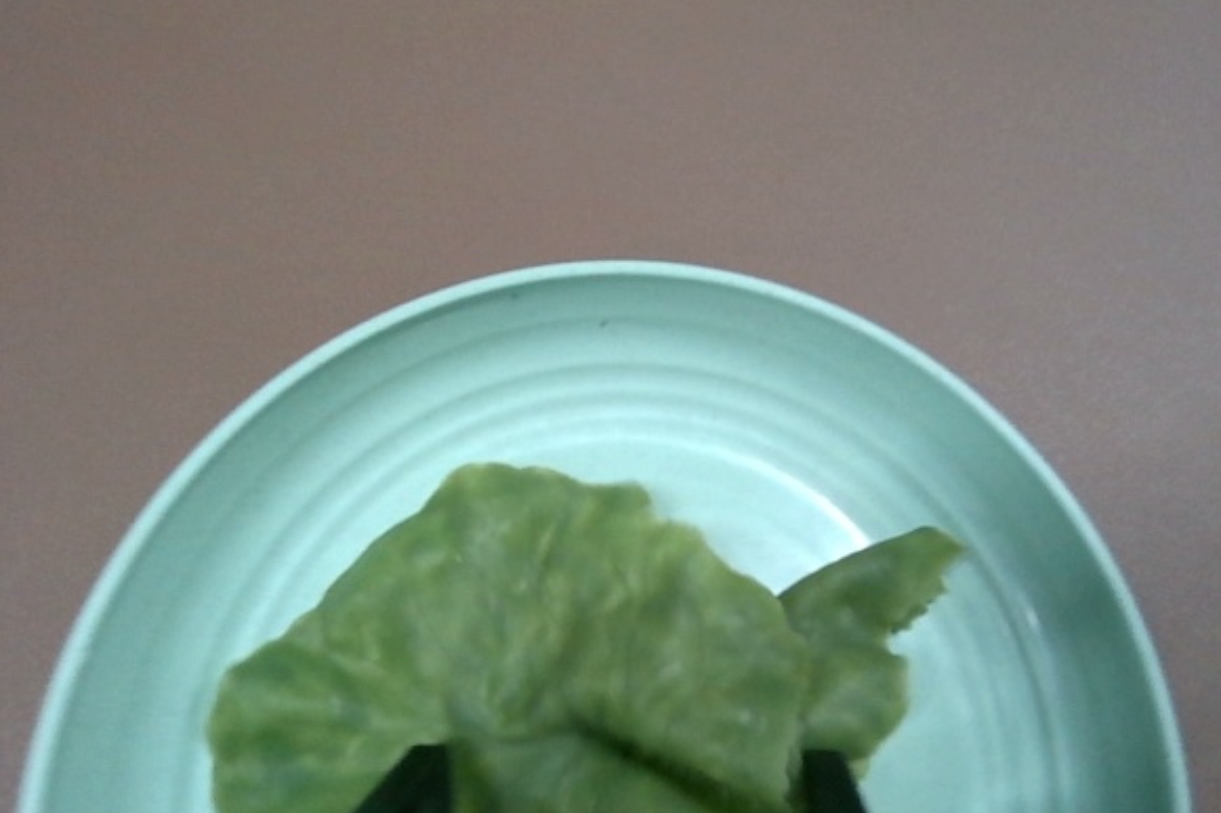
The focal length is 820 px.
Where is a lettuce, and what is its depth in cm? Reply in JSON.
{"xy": [627, 698], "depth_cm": 14.9}
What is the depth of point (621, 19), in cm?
25.3
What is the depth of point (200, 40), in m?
0.247
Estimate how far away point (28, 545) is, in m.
0.198
